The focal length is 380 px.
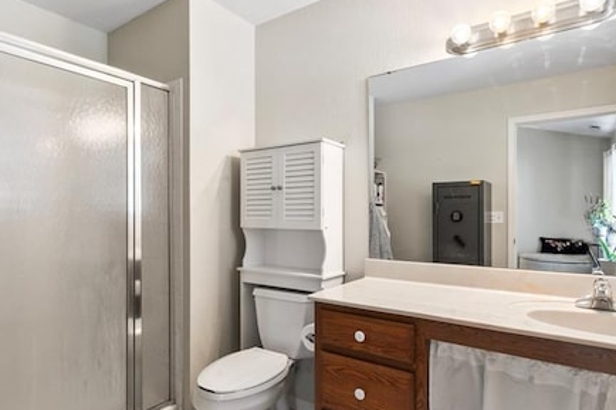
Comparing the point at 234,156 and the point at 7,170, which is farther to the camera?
the point at 234,156

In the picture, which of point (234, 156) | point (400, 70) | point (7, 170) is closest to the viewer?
point (7, 170)

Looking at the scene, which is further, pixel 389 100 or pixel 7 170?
pixel 389 100

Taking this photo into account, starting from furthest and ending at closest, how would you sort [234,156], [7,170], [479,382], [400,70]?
[234,156] → [400,70] → [7,170] → [479,382]

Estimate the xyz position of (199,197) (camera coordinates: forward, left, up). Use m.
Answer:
(2.09, 0.59, 0.03)

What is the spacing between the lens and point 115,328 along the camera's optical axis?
184 centimetres

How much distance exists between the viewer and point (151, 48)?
7.59 feet

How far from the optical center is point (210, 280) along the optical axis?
2.11 m

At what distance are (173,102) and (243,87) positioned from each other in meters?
0.45

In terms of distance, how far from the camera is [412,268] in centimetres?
182

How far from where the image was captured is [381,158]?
1952mm

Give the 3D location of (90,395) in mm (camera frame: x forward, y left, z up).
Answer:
(1715, 1031, -901)

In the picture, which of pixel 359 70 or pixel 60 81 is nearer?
pixel 60 81

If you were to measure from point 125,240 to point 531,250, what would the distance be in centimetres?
188

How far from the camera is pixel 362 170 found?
2001 mm

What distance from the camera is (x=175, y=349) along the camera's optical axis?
203cm

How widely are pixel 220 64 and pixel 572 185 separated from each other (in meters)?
1.85

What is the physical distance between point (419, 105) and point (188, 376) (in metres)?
1.82

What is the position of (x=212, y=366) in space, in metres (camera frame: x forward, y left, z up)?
(1.71, 0.45, -0.76)

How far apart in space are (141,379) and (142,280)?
1.70ft

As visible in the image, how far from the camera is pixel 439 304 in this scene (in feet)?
4.42

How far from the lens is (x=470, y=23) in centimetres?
174

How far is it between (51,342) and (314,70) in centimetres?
187
